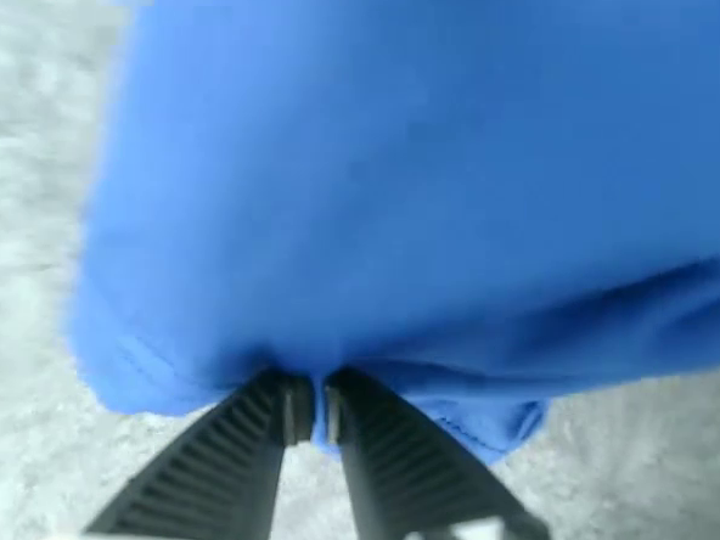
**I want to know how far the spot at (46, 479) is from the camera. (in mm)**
173

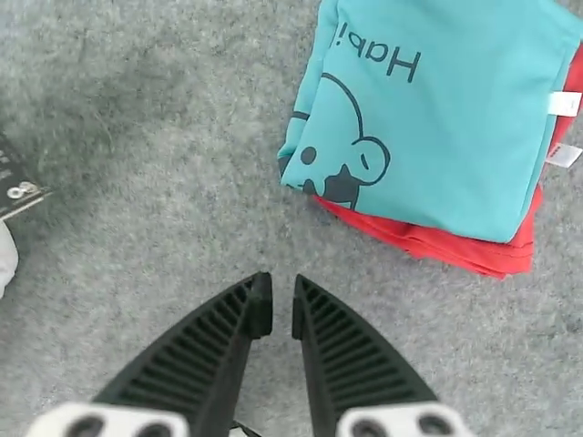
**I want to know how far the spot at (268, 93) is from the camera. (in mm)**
276

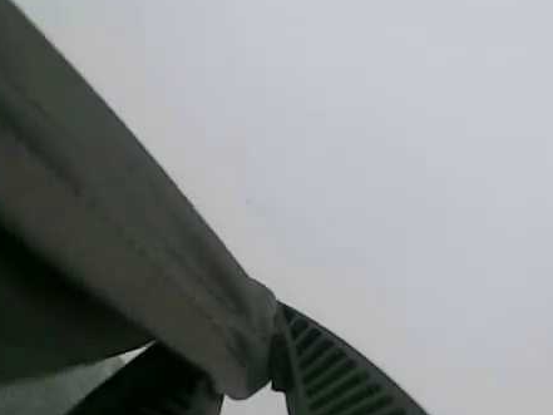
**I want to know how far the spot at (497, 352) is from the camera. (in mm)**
329

